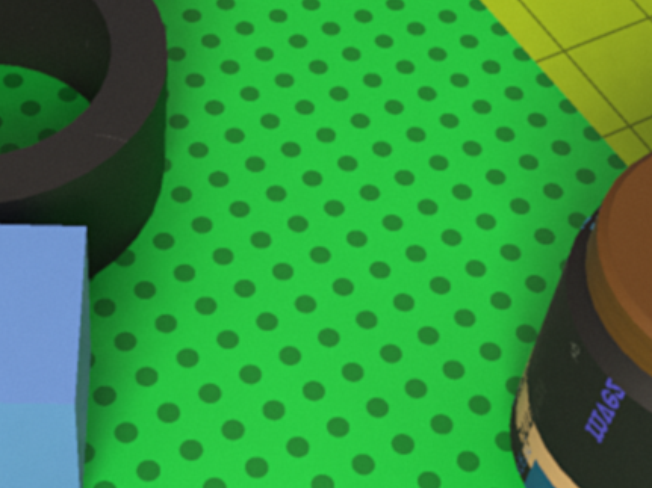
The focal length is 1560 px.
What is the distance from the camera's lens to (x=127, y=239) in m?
0.44

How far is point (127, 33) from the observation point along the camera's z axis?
0.43 m

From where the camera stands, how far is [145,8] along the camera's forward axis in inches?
17.03

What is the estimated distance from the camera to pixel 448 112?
48.5 cm

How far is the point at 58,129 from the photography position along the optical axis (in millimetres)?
466

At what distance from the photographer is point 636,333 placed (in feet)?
1.09

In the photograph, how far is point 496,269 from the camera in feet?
1.48

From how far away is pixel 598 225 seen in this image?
0.35m

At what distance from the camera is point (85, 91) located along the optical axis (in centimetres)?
47.0
